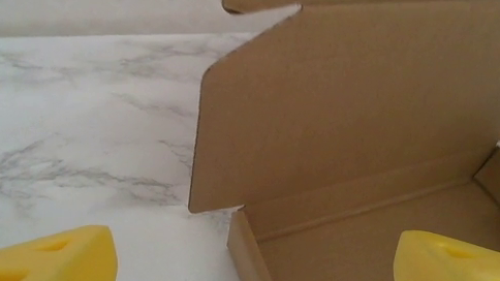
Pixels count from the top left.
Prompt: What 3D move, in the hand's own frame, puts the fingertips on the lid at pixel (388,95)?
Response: 3.2 inches to the right / 1.4 inches down / 6.3 inches forward

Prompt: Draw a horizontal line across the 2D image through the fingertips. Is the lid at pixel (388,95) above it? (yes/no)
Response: Yes

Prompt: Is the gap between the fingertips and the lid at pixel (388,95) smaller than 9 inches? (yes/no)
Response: Yes

